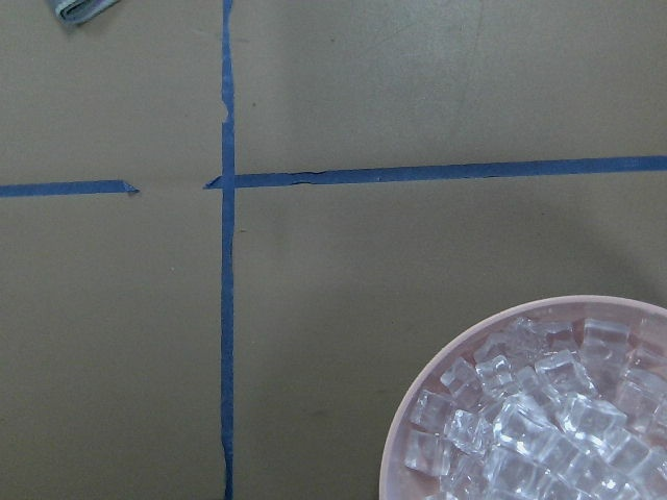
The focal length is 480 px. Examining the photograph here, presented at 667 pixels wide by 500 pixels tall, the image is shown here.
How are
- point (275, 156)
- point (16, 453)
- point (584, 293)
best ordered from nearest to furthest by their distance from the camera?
point (584, 293)
point (275, 156)
point (16, 453)

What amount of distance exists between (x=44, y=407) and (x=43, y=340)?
0.054m

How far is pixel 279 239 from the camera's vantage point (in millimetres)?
358

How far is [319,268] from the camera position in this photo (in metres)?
0.353

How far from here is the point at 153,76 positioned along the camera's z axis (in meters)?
0.379

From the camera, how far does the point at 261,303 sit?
1.178 ft

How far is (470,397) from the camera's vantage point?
0.922 feet

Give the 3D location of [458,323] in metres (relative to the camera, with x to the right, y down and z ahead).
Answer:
(0.086, 0.052, 0.336)

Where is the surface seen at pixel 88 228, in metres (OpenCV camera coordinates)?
(-0.196, -0.016, 0.383)

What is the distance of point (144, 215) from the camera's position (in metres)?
0.376

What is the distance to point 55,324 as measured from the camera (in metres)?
0.385

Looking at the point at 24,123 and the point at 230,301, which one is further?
the point at 24,123

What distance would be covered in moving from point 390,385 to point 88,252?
10.10 inches

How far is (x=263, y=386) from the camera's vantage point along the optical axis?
14.03 inches

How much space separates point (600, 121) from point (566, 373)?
17.3 centimetres

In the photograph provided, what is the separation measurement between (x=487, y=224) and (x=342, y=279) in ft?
0.358

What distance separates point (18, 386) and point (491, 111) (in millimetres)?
424

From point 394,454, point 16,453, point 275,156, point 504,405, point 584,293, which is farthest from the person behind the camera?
point 16,453

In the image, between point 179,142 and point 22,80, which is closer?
point 179,142

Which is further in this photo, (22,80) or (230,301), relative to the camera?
(22,80)

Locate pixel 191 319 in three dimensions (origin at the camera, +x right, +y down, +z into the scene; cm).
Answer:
(-10.9, 5.4, 36.7)

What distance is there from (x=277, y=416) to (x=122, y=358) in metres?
0.130

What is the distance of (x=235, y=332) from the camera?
36.1 cm
